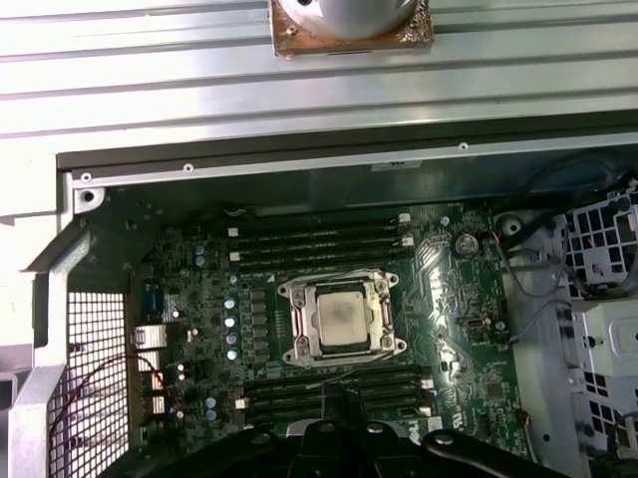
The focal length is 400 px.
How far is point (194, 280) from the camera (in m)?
0.33
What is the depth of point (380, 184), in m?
0.28
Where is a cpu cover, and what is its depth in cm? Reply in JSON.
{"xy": [384, 317], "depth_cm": 32.9}
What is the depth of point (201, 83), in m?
0.38
